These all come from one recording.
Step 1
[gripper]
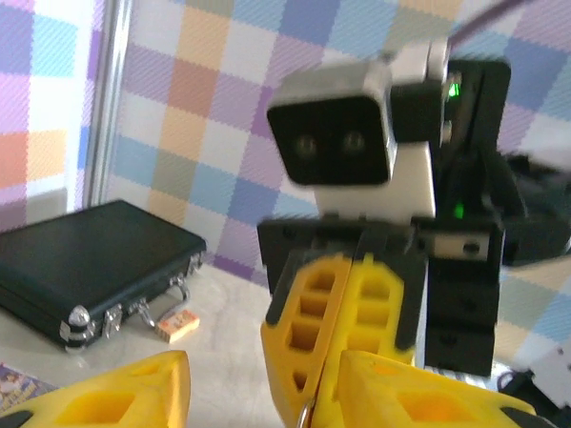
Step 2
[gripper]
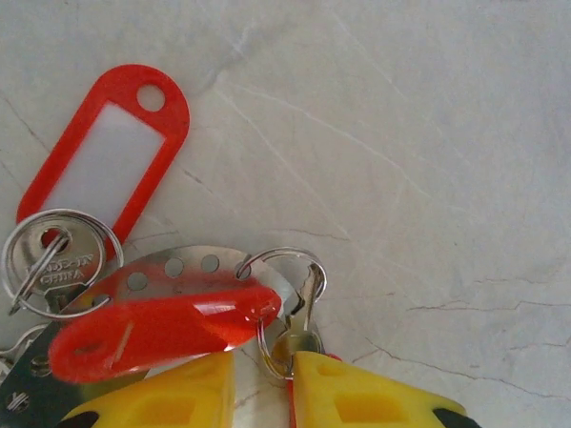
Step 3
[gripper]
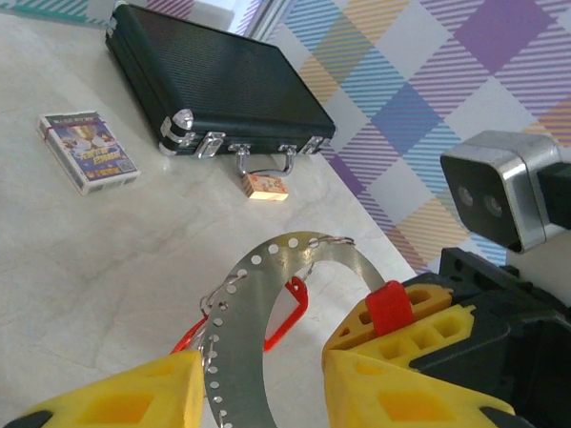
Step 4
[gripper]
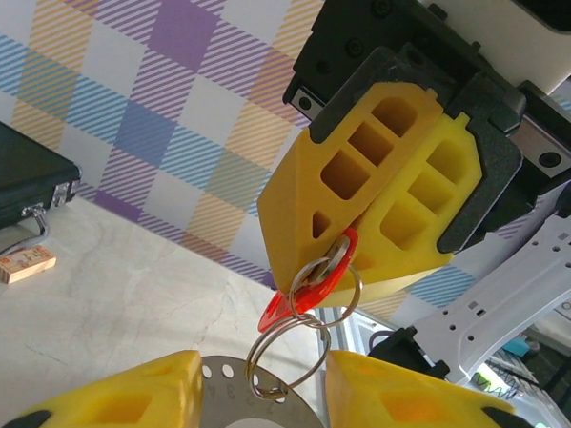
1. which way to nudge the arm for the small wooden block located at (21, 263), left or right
left
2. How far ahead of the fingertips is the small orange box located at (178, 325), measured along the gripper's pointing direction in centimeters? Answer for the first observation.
around 33.8 centimeters
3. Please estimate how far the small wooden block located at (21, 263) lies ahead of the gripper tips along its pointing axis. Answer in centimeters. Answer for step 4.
around 28.5 centimeters
